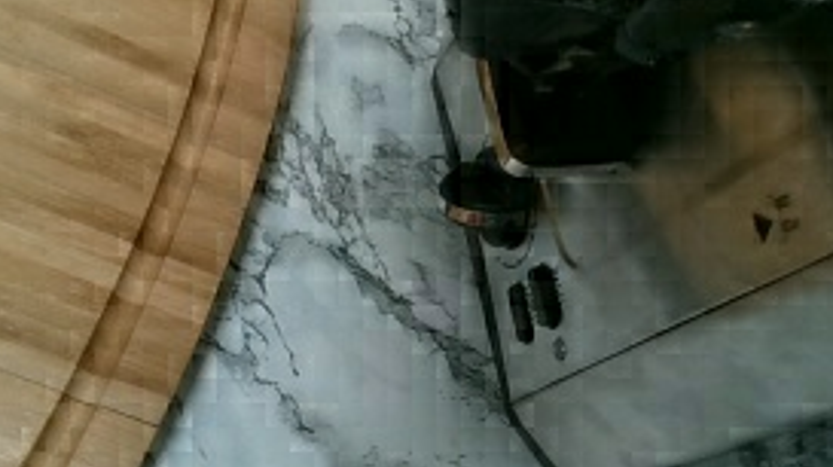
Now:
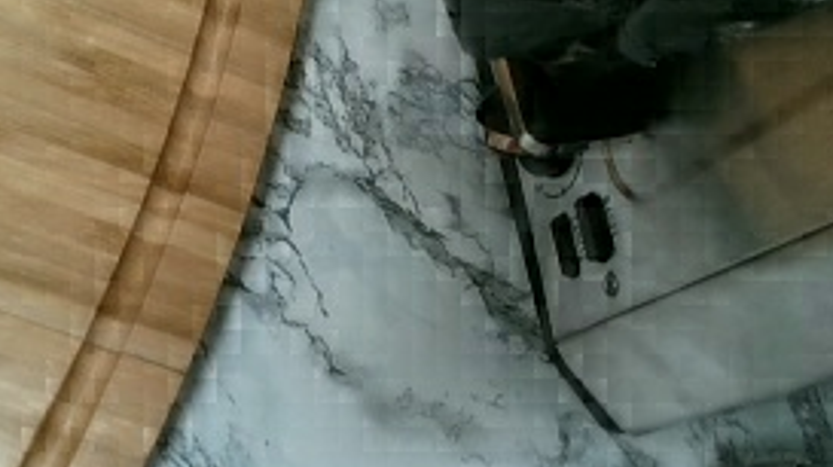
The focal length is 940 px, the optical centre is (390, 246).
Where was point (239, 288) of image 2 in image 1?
[214, 346]
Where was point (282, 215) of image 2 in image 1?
[258, 279]
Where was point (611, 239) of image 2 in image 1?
[560, 307]
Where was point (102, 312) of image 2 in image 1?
[81, 367]
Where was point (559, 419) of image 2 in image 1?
out of view
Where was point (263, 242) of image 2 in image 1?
[239, 304]
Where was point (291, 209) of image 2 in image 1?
[267, 273]
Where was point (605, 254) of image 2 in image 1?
[554, 321]
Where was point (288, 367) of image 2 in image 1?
[258, 424]
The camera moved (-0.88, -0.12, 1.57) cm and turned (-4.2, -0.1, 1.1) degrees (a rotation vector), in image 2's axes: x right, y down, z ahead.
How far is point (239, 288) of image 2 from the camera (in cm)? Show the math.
Match in image 1: (214, 346)
Lens distortion: small
Corrected for the turn = (214, 346) rotated by (4.2, 0.1, -1.1) degrees = (218, 280)
Parallax in x = 218 - 239 = -21 px
Pixels from centre = 218 - 390 = -172 px
Depth = (focal length * move right - pixels from centre * move ahead) / parallax = (940 * (-0.88) - (-172) * 1.57) / (-21) = (-827.2 - (-270.04)) / (-21) = -557.16 / (-21) = 26.5 cm
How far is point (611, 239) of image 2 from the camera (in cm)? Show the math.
Match in image 1: (560, 307)
Lens distortion: small
Corrected for the turn = (560, 307) rotated by (4.2, 0.1, -1.1) degrees = (562, 235)
Parallax in x = 562 - 611 = -49 px
Pixels from centre = 562 - 390 = 172 px
Depth = (focal length * move right - pixels from centre * move ahead) / parallax = (940 * (-0.88) - 172 * 1.57) / (-49) = (-827.2 - 270.04) / (-49) = -1097.24 / (-49) = 22.4 cm
